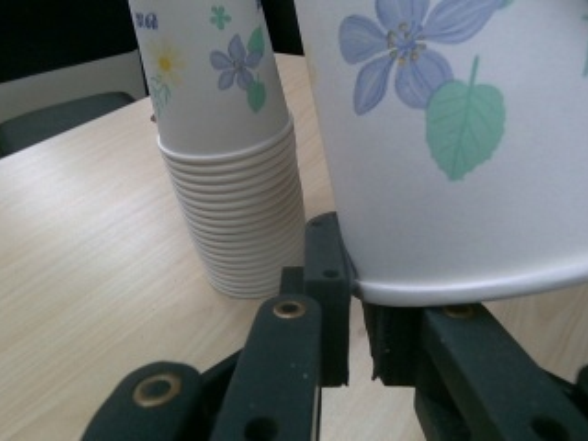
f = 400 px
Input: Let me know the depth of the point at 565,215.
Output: It's 6.5 cm away.
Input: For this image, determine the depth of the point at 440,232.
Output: Maybe 7.2 cm.
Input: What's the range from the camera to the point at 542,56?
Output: 6.4 cm, roughly.
